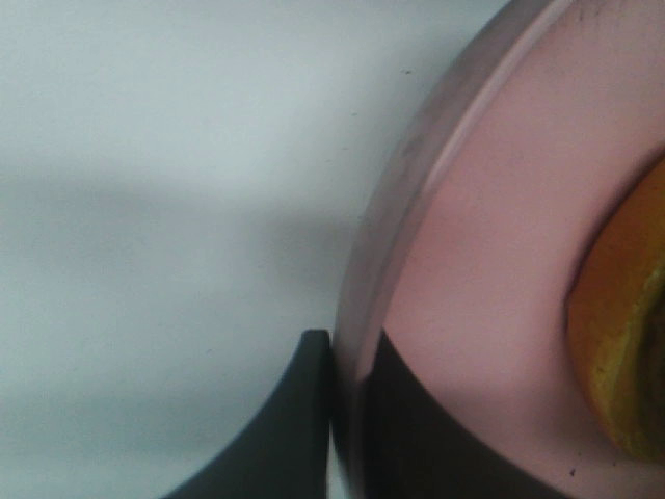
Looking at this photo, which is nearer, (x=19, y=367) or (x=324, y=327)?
(x=19, y=367)

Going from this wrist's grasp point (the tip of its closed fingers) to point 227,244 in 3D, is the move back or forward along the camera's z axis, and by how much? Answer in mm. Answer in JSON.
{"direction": "forward", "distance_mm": 67}

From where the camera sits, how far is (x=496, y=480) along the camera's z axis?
65mm

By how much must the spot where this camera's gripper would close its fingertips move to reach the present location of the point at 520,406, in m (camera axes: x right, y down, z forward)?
(0.050, 0.016, 0.020)

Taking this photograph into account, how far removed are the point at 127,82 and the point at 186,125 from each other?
21 millimetres

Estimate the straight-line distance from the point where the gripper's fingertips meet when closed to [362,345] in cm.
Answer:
2.9

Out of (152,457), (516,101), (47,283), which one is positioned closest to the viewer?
(516,101)

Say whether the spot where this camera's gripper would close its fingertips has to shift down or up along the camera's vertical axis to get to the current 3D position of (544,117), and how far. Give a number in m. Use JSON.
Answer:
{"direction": "up", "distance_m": 0.056}

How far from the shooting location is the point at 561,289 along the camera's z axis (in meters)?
0.138

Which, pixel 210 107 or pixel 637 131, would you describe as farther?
pixel 210 107

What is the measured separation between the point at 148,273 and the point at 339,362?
3.83 inches

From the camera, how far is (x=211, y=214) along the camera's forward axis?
0.595 feet

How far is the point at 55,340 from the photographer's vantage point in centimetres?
16.8

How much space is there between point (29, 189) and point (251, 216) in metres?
0.069

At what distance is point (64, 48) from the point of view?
148 mm

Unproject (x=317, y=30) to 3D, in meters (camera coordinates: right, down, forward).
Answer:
(-0.005, -0.069, 0.182)

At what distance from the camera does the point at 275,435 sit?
73 mm

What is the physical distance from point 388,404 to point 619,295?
79 mm

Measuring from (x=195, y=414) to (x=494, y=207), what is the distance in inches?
5.61

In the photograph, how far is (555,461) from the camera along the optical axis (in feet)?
0.487

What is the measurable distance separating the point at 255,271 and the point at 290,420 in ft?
0.396

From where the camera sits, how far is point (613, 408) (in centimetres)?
13.7

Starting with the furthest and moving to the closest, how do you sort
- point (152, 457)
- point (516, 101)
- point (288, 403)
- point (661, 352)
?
1. point (152, 457)
2. point (661, 352)
3. point (516, 101)
4. point (288, 403)

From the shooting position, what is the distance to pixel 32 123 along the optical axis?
149mm

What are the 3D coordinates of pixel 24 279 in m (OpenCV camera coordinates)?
(-0.093, 0.015, 0.159)

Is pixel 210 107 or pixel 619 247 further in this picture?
pixel 210 107

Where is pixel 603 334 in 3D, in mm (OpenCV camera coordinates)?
(69, 27, 133)
